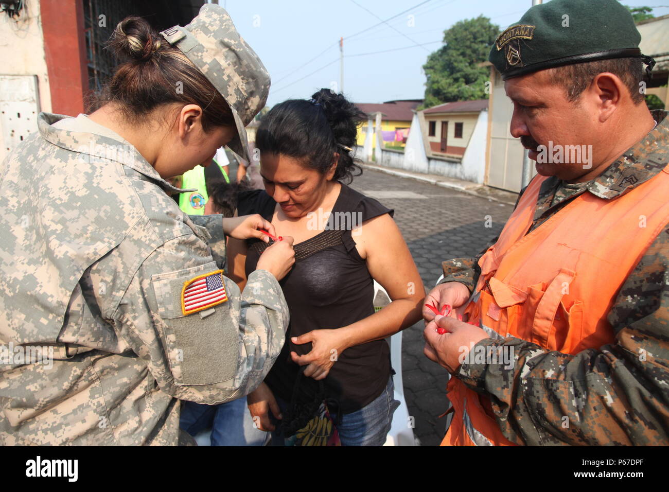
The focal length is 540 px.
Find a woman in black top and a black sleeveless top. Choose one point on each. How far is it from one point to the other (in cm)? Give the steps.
Woman in black top: at (330, 268), depth ≈ 120.4 cm
Black sleeveless top: at (328, 302), depth ≈ 121.7 cm
Difference across the image ≈ 7.6 cm
Depth difference = 121.7 − 120.4 = 1.3 cm
Straight-line distance = √(difference across the image² + depth difference²) = √(7.6² + 1.3²) = 7.7 cm
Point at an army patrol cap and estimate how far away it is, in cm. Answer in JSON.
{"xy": [225, 66], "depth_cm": 86.1}
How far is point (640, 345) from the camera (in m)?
0.739
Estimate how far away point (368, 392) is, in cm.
126.8
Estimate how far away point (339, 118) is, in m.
1.284
